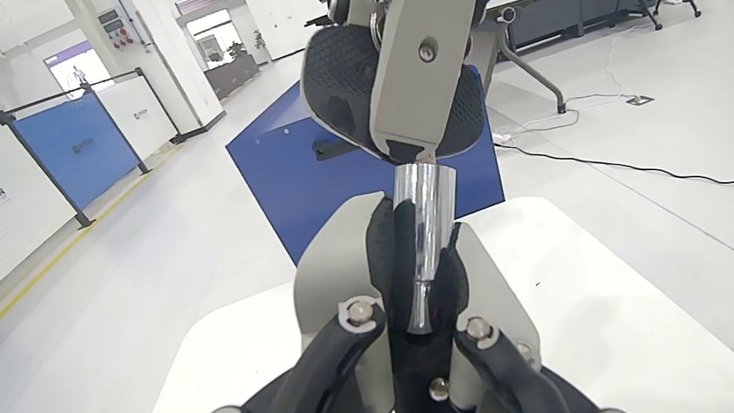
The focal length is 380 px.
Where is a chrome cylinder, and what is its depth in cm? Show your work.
Location: (426, 187)
Edges: (424, 163), (424, 333)
Span in the image = 333 − 163 = 170 px
Real span ≈ 5.0 cm
Depth = focal length × real span / span in the image = 380 × 5.0 / 170 = 11.2 cm
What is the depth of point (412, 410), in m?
0.11
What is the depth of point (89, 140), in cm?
393.2
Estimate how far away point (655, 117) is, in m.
2.10
